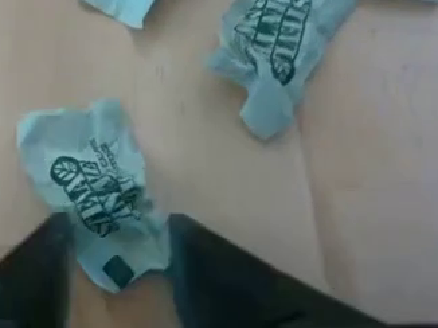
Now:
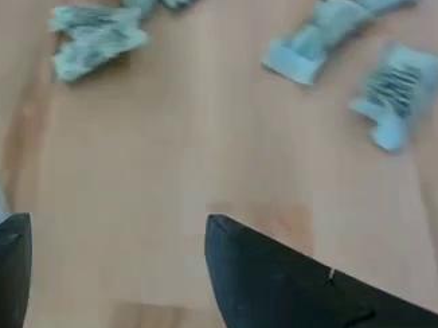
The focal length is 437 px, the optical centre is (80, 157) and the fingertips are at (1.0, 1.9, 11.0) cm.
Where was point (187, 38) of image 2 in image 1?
out of view
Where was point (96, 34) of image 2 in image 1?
out of view
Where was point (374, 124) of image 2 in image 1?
[243, 95]
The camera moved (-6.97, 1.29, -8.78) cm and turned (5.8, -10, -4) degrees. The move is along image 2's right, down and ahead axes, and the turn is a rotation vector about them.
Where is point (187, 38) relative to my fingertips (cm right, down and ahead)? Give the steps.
Match in image 1: out of view, so can't triangulate
Estimated depth ~ 24.6 cm
Right of the camera = (x - centre x) * depth / focal length = (187 - 80) * 24.6 / 437 = 6.0 cm
Down from the camera = (y - centre y) * depth / focal length = (38 - 157) * 24.6 / 437 = -6.7 cm
From the fingertips = (right, down, depth) - fingertips = (6.0, -6.7, 24.6) - (1.0, 1.9, 11.0) = (5.0, -8.6, 13.6) cm
If I closed now, would that point be between the fingertips? no
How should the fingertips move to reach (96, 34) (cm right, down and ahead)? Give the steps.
Match in image 1: out of view, so can't triangulate
Estimated depth ~ 25.2 cm
Right of the camera = (x - centre x) * depth / focal length = (96 - 80) * 25.2 / 437 = 0.9 cm
Down from the camera = (y - centre y) * depth / focal length = (34 - 157) * 25.2 / 437 = -7.1 cm
From the fingertips = (right, down, depth) - fingertips = (0.9, -7.1, 25.2) - (1.0, 1.9, 11.0) = (-0.1, -9.0, 14.2) cm
If I closed now, would that point be between the fingertips? no
